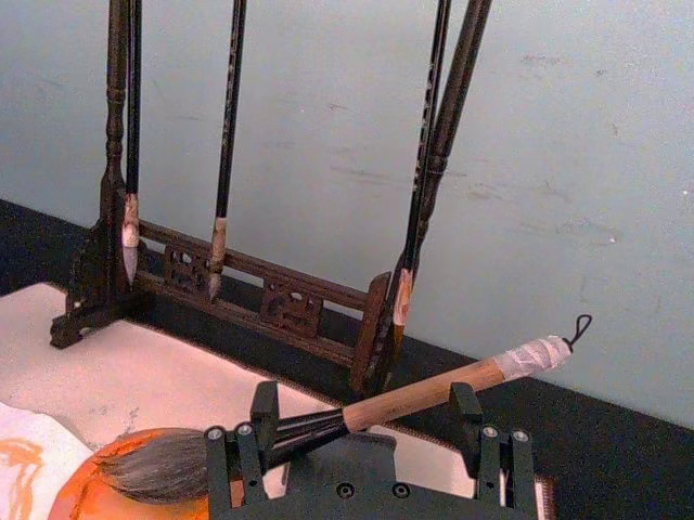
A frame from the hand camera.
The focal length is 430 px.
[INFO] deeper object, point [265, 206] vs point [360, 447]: Point [265, 206].
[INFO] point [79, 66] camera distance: 527 millimetres.
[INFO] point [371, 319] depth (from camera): 289 millimetres.
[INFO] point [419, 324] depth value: 467 millimetres.
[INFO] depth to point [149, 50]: 485 millimetres.
